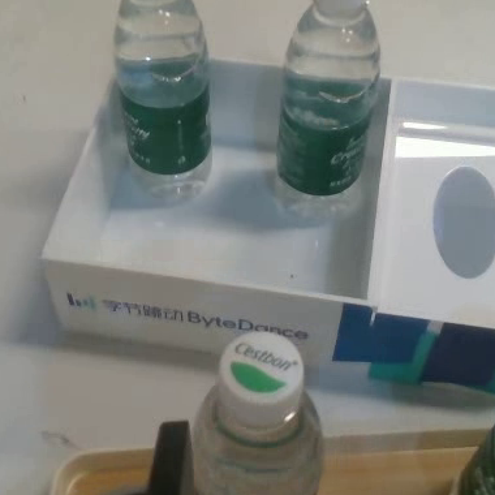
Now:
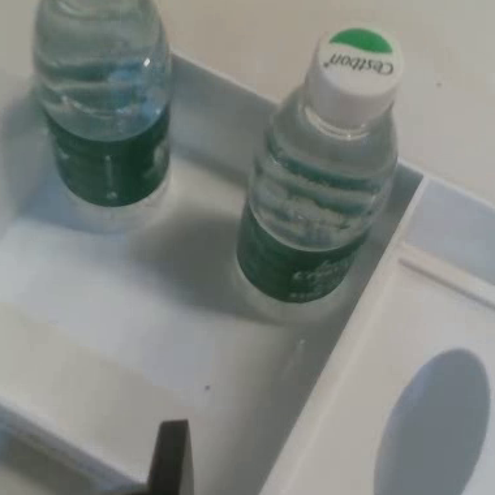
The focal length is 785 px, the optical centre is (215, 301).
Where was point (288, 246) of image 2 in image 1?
[325, 132]
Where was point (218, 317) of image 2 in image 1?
[279, 233]
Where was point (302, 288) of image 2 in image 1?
[338, 174]
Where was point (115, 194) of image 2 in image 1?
[184, 158]
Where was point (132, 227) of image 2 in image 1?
[194, 194]
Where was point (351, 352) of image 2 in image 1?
[390, 188]
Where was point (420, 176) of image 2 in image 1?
[389, 80]
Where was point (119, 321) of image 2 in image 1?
[210, 255]
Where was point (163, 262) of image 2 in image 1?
[225, 211]
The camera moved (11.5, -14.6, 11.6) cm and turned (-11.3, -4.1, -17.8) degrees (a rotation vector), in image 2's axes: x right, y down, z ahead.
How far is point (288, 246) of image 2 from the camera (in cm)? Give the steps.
Same point in image 1: (325, 132)
Lens distortion: small
Without the rotation = (325, 132) rotated by (11.3, 4.1, 17.8) degrees = (466, 14)
Parallax in y = 14 - 246 = -232 px
Pixels from centre = 14 - 301 = -287 px
Depth = (focal length * move down - pixels from centre * move ahead) / parallax = (785 * (-14.6) - (-287) * 11.6) / (-232) = (-11461 - (-3329.2)) / (-232) = -8131.8 / (-232) = 35.1 cm
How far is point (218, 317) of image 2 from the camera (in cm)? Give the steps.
Same point in image 1: (279, 233)
Lens distortion: small
Without the rotation = (279, 233) rotated by (11.3, 4.1, 17.8) degrees = (382, 107)
Parallax in y = 107 - 317 = -210 px
Pixels from centre = 107 - 301 = -194 px
Depth = (focal length * move down - pixels from centre * move ahead) / parallax = (785 * (-14.6) - (-194) * 11.6) / (-210) = (-11461 - (-2250.4)) / (-210) = -9210.6 / (-210) = 43.9 cm
